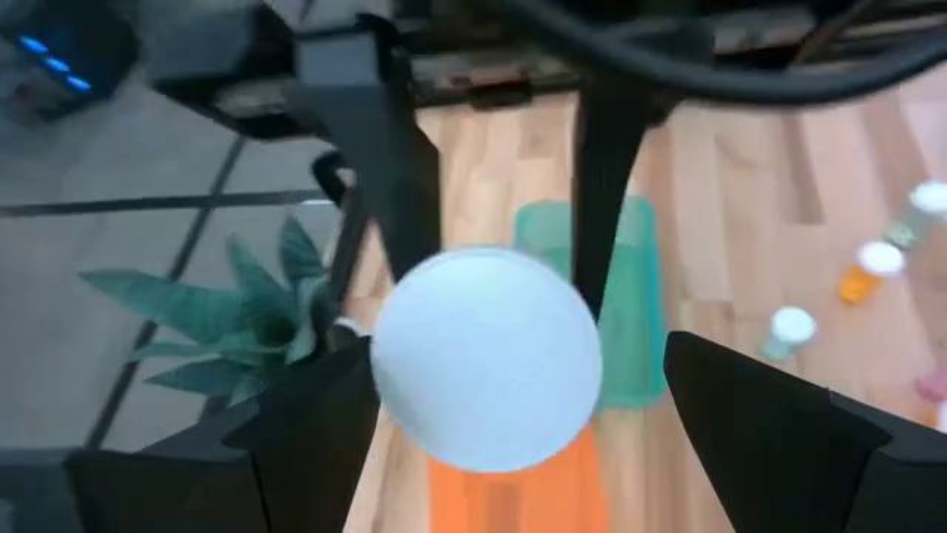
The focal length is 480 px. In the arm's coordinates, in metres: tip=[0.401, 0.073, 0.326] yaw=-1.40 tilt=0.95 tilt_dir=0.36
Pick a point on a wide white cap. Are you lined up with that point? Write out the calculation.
Wide white cap: at (484, 341)
Where the gripper would land if lowered straight down: (522, 354)
Error right in the picture ≈ -0.004 m
Error up in the picture ≈ -0.006 m (measured parallel to the ground, though from here the point appears above the landing spot)
Picture right, in the arm's axes = (cos(yaw), sin(yaw)) = (cos(-1.40), sin(-1.40)) = (0.170, -0.985)
Picture up, in the arm's axes = (-sin(yaw), cos(yaw)) = (0.985, 0.170)
Move = error right · picture right + error up · picture up = -0.004 · (0.170, -0.985) + (-0.006) · (0.985, 0.170) = (-0.007, 0.003) m
Target = tip + move = (0.401, 0.073) + (-0.007, 0.003) = (0.394, 0.076) m
Length of the move = √((-0.007)² + 0.003²) = 0.008 m
Lined up (within 0.02 m)? 0.008 < 0.02, so yes
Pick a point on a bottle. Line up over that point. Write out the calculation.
Bottle: at (879, 265)
Where the gripper would land if lowered straight down: (522, 354)
Error right in the picture ≈ 0.233 m
Error up in the picture ≈ 0.157 m
Picture right, in the arm's axes = (cos(yaw), sin(yaw)) = (cos(-1.40), sin(-1.40)) = (0.170, -0.985)
Picture up, in the arm's axes = (-sin(yaw), cos(yaw)) = (0.985, 0.170)
Move = error right · picture right + error up · picture up = 0.233 · (0.170, -0.985) + 0.157 · (0.985, 0.170) = (0.194, -0.203) m
Target = tip + move = (0.401, 0.073) + (0.194, -0.203) = (0.595, -0.130) m
Length of the move = √(0.194² + (-0.203)²) = 0.281 m
Lined up before moving (within 0.02 m)? 0.281 ≥ 0.02, so no
